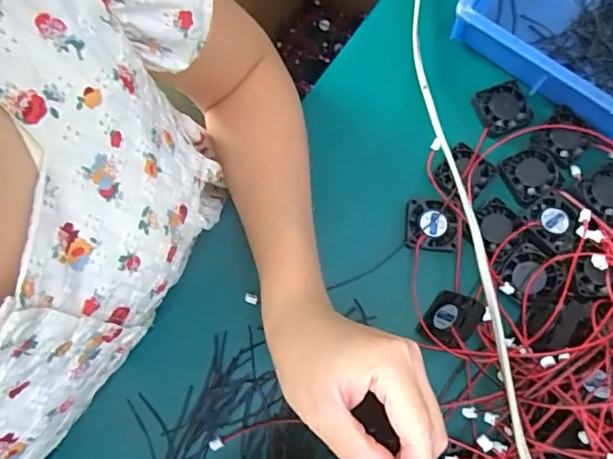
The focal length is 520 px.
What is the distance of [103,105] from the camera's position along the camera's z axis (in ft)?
0.789

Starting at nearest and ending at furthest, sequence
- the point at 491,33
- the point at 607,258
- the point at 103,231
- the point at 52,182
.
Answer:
1. the point at 52,182
2. the point at 103,231
3. the point at 607,258
4. the point at 491,33

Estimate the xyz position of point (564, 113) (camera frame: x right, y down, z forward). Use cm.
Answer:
(21.3, -9.6, 43.3)

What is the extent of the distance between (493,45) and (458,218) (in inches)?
5.72

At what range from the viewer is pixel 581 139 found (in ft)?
1.399

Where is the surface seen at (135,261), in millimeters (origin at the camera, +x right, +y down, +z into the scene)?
(-92, 17, 280)

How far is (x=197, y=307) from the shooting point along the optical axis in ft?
1.298

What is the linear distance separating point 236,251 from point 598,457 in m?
0.268

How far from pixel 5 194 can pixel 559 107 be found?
408mm

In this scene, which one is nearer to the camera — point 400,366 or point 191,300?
point 400,366

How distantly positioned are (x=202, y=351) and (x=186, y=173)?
0.145m

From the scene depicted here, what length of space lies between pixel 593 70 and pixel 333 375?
13.97 inches

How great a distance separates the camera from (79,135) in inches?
9.23

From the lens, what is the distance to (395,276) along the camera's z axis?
1.333ft

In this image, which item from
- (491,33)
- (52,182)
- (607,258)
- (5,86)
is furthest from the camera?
(491,33)

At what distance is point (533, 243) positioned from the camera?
15.47 inches

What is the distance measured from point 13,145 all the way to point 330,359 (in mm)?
177

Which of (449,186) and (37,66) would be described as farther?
(449,186)

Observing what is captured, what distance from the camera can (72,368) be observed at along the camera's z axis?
278mm

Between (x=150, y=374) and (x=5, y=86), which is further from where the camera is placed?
(x=150, y=374)

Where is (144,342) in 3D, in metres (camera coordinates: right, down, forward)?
(-0.121, 0.084, 0.389)

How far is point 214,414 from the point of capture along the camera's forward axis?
378mm

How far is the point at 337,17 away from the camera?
1.178 metres
